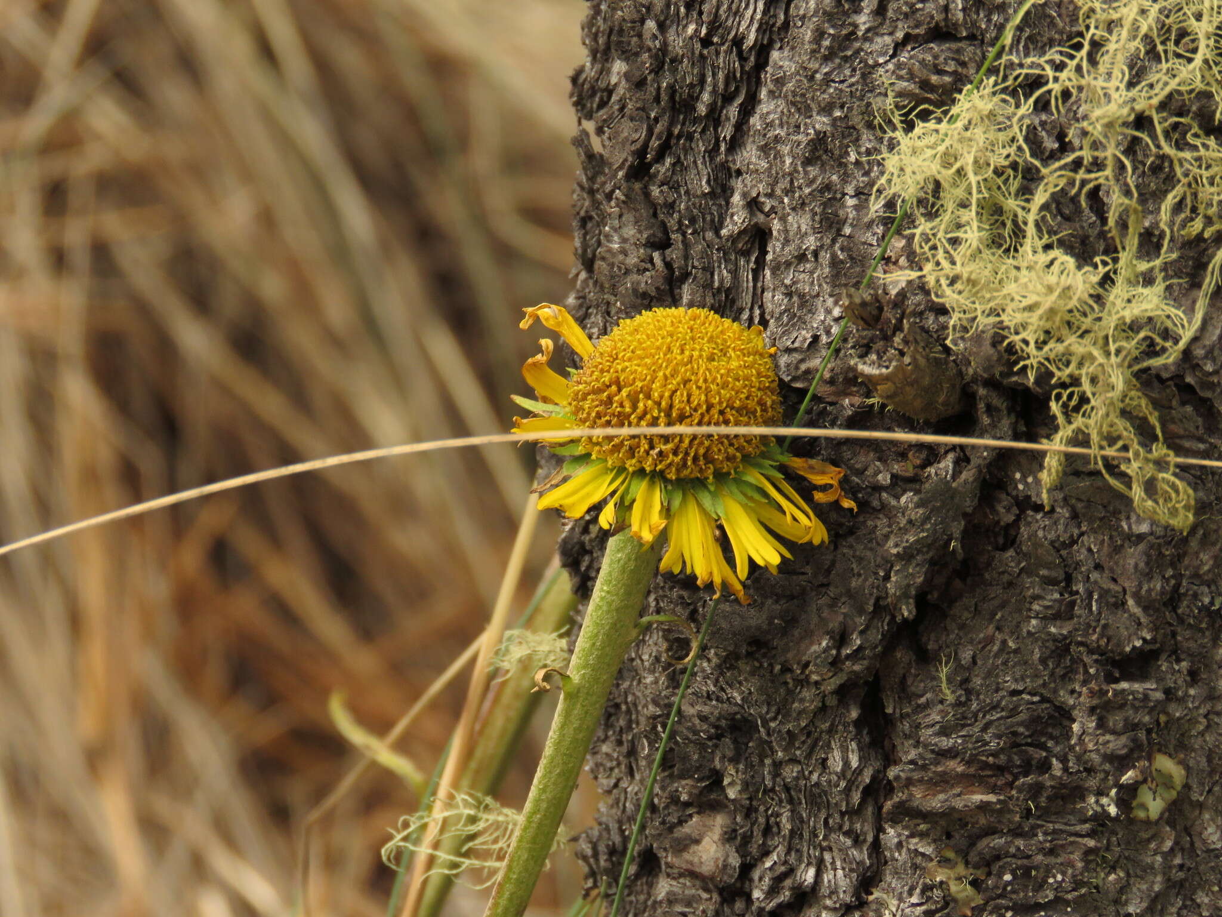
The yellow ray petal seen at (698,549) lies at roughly 138 millimetres from the camera.
